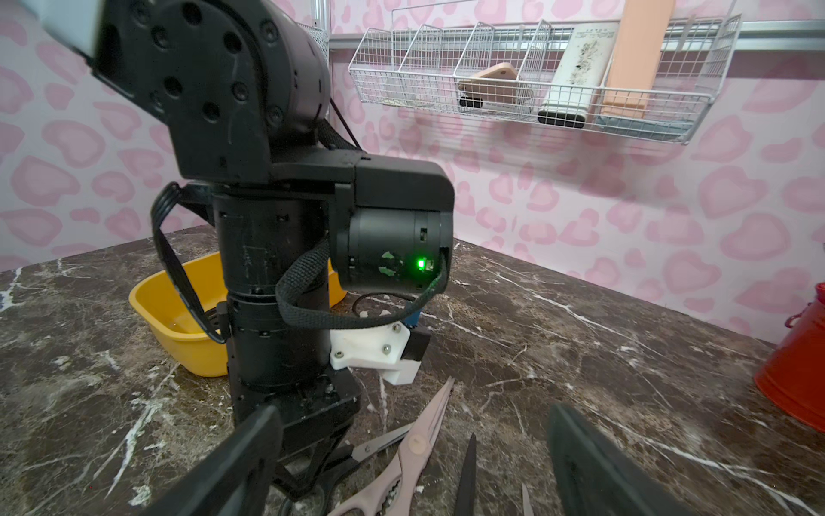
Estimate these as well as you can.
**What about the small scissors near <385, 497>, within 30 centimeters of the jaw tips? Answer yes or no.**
Yes

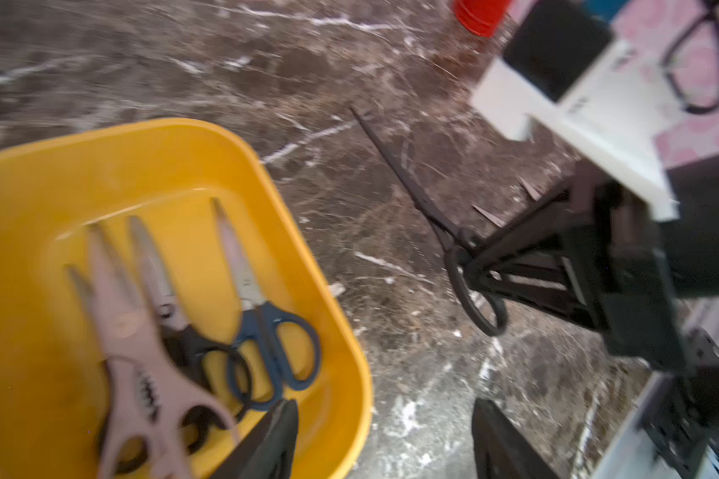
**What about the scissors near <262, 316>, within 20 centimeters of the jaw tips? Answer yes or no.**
Yes

